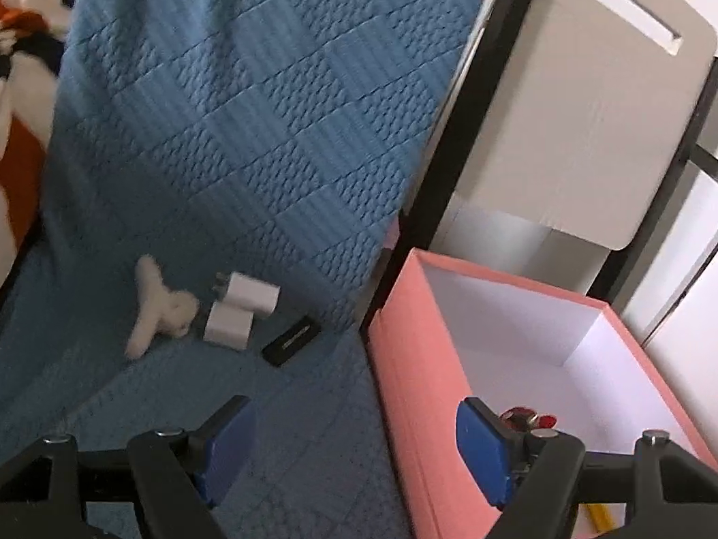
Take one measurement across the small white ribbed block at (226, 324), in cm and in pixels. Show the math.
True span ~ 4.4 cm
Edges: (208, 319), (250, 331)
Span in the image = sqrt((250 - 208)**2 + (331 - 319)**2) = 44 px
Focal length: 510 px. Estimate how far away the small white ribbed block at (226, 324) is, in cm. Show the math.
Depth = focal length * true span / span in the image = 510 * 4.4 / 44 = 51.0 cm
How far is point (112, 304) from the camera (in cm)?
47.1
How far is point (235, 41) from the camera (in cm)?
40.4
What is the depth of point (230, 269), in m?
0.53
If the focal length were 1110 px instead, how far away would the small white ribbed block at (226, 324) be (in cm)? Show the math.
Depth = focal length * true span / span in the image = 1110 * 4.4 / 44 = 111.0 cm
